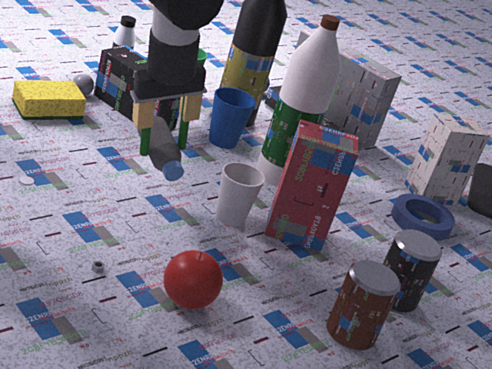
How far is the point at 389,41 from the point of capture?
233.7cm

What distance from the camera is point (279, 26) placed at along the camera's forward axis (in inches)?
61.20

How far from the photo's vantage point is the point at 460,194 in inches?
63.05

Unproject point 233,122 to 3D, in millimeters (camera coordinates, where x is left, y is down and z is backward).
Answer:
(23, -113, -1525)

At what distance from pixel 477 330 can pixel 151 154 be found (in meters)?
0.569

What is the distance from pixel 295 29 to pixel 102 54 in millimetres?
785

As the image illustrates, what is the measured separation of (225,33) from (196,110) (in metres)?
0.875

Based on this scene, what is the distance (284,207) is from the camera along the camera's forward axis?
1.323 m

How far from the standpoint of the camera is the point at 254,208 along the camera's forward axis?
55.66 inches

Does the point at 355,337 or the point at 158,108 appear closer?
the point at 355,337

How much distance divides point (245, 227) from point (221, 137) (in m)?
0.250

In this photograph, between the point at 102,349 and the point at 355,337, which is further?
the point at 355,337

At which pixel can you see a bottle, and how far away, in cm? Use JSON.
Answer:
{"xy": [302, 95], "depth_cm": 140.4}

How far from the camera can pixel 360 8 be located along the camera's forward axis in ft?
8.284

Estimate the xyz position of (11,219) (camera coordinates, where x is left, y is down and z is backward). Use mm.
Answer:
(341, 51, -1214)

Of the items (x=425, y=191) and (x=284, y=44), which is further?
(x=284, y=44)

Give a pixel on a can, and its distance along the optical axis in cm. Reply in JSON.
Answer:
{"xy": [412, 266], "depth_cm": 122.5}

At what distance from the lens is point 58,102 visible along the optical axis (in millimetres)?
1468

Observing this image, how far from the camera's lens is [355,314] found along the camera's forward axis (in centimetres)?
113.8
